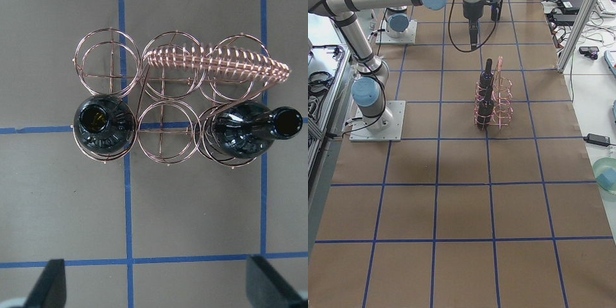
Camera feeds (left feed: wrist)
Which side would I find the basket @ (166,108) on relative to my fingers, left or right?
right
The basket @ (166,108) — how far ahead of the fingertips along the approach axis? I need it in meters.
0.357 meters
